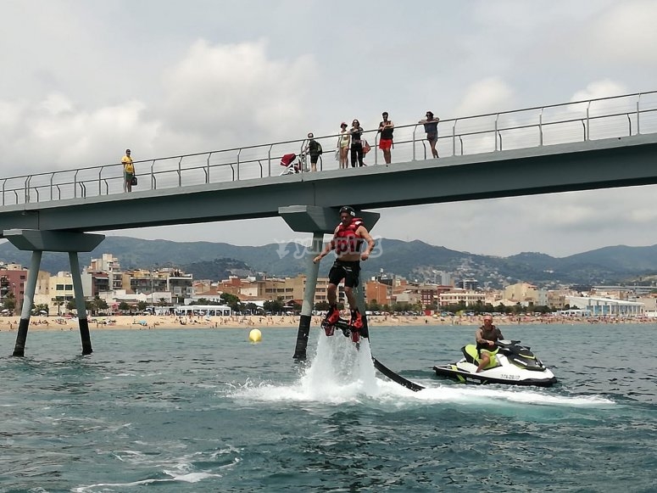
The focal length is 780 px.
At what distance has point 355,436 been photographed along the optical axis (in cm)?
1759

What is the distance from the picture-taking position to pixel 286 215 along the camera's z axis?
3491 cm

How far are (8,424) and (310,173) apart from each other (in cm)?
1853

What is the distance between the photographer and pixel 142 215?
41.5 metres

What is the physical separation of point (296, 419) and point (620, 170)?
15853mm

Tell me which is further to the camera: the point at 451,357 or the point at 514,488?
the point at 451,357

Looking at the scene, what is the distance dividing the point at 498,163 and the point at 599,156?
12.5 feet

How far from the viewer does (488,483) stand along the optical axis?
13.5m

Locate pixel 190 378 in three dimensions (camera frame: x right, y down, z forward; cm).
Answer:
(-588, 560, 3325)

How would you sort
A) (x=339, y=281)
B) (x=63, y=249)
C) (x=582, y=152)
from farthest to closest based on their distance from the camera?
1. (x=63, y=249)
2. (x=582, y=152)
3. (x=339, y=281)

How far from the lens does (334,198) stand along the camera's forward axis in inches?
1379

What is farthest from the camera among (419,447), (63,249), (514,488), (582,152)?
(63,249)

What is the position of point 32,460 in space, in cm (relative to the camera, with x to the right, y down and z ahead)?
(-580, 419, 1530)

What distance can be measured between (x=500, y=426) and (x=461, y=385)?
7722 millimetres

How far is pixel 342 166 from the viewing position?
34781 millimetres

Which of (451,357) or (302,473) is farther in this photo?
(451,357)

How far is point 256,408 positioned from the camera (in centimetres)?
2194

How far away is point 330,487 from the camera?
520 inches

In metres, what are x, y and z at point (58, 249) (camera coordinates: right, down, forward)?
(-16.02, 0.20, 46.41)

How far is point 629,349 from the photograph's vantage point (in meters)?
69.7

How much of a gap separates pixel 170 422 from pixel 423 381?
1197 cm

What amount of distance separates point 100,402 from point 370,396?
27.5 feet

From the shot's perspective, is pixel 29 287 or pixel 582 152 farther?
pixel 29 287
